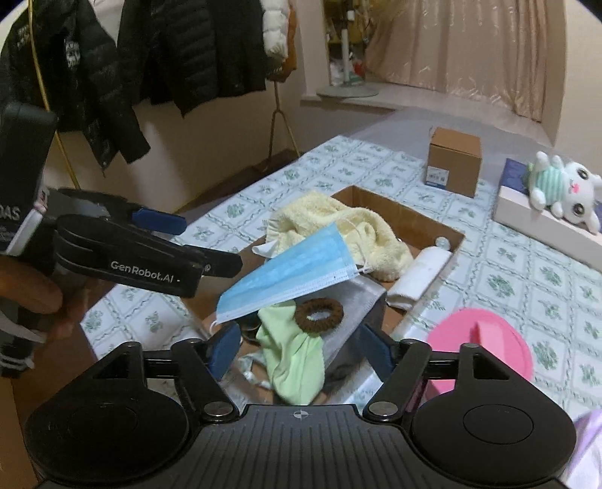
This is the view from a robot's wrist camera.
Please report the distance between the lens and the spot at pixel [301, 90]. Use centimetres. 155.6 cm
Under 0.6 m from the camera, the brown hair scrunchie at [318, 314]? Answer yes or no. yes
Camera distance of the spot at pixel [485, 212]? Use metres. 0.494 m
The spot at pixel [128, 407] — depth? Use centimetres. 5.0 cm
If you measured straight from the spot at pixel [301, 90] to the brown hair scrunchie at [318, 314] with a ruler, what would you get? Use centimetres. 168.8 cm
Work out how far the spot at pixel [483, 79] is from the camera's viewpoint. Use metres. 1.329 m
